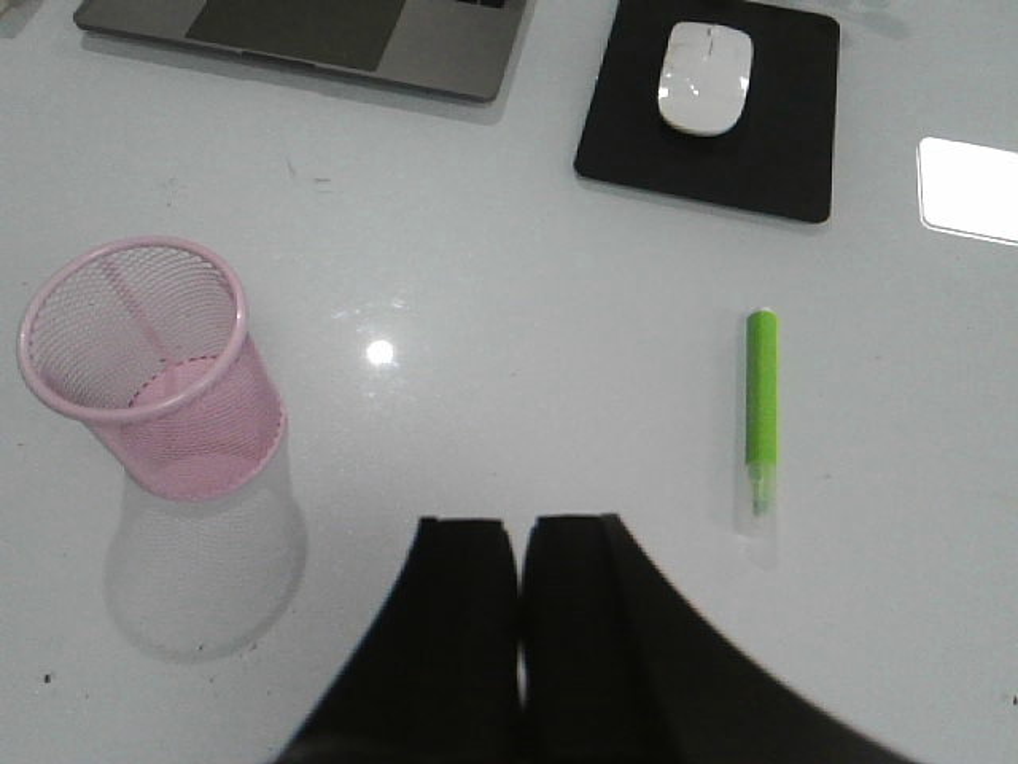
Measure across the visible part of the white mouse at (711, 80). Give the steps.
Physical size ≈ 5.7 cm
Edges: (662, 71), (748, 88)
Size in the image = √((748 - 662)² + (88 - 71)²) = 88 px
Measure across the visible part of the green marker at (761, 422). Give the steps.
Physical size ≈ 11.6 cm
Edges: (761, 309), (761, 516)
Size in the image = 516 - 309 = 207 px
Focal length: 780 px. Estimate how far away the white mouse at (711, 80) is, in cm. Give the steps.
Depth = focal length · physical size / size in the image = 780 · 5.7 / 88 = 50.5 cm
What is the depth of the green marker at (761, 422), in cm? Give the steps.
Depth = focal length · physical size / size in the image = 780 · 11.6 / 207 = 43.7 cm
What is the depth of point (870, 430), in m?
0.419
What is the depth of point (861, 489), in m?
0.402
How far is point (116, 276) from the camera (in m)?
0.349
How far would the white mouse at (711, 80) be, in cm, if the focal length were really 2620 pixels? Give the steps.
Depth = focal length · physical size / size in the image = 2620 · 5.7 / 88 = 169.7 cm
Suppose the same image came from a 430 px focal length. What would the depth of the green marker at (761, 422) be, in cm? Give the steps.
Depth = focal length · physical size / size in the image = 430 · 11.6 / 207 = 24.1 cm
